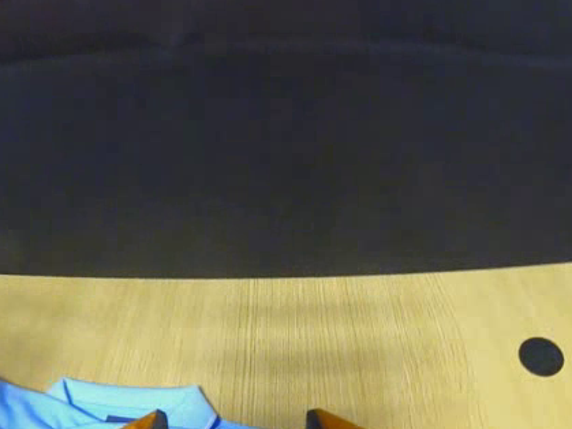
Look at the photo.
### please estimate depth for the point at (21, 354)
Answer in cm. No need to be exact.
35 cm

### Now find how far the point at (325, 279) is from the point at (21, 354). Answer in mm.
326 mm

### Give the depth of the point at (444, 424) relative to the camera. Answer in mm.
300 mm

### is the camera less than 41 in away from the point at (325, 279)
yes

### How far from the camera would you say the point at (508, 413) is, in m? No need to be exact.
0.30 m

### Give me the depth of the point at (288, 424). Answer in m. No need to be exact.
0.31 m

